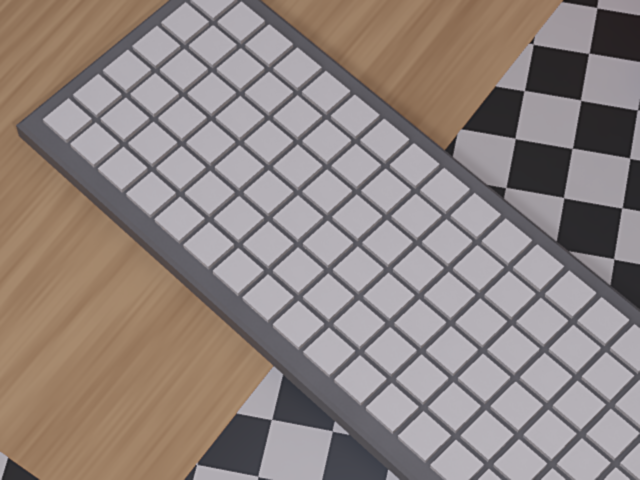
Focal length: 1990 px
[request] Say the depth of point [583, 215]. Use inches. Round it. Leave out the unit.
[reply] 36
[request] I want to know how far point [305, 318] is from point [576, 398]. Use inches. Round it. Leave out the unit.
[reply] 5
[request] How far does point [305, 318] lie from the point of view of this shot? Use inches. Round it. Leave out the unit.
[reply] 35
